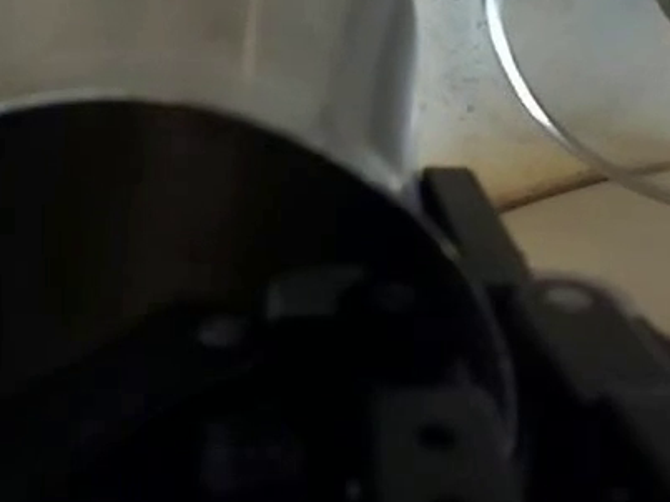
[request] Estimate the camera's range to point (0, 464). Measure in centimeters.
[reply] 10.0 cm
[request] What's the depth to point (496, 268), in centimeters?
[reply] 14.4 cm
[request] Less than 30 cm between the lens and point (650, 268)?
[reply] no
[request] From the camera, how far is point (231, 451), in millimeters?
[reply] 122 mm
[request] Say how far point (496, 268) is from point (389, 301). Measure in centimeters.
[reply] 1.8 cm
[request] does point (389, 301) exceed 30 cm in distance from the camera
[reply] no
